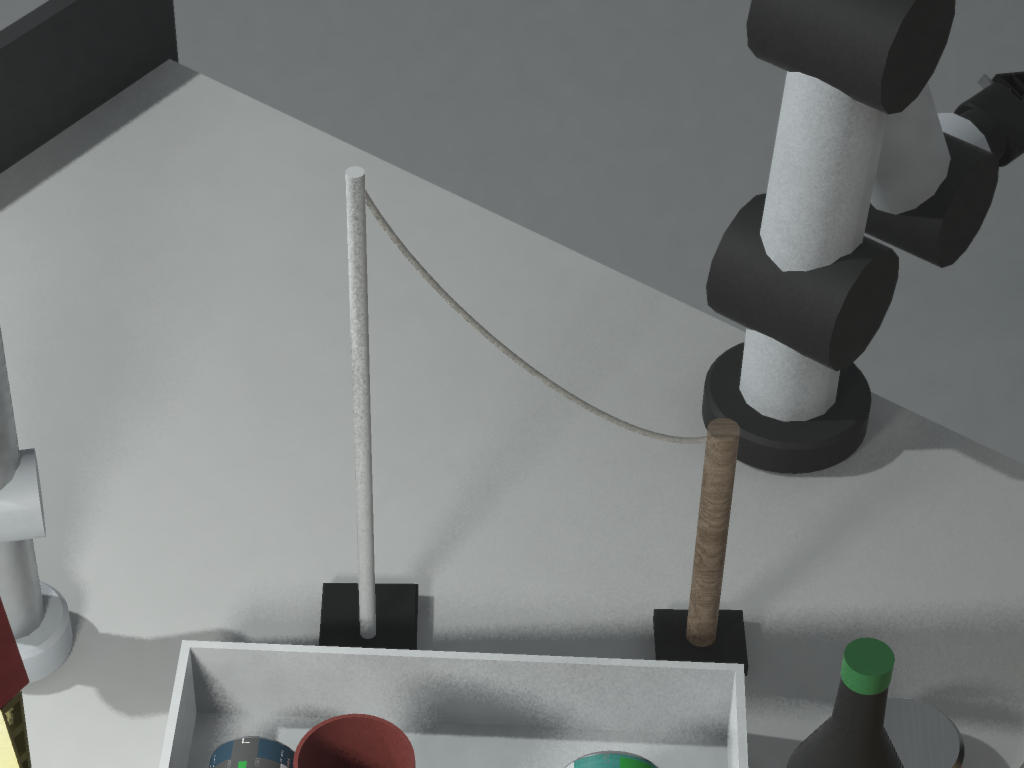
(1) Identify the one closer to the camera: the spot at pixel x=886, y=295 or the spot at pixel x=738, y=201.
Solution: spot at pixel x=886, y=295
(2) Identify the one closer to the camera: the spot at pixel x=904, y=669 or the spot at pixel x=56, y=233.
Solution: spot at pixel x=904, y=669
(3) Identify the one closer to the camera: the spot at pixel x=36, y=183 or the spot at pixel x=420, y=746.
Solution: spot at pixel x=420, y=746
(4) Taking depth into account, what's the distance between the spot at pixel x=36, y=183 and the spot at pixel x=420, y=746? Measure in m. Just the number.
Solution: 0.75
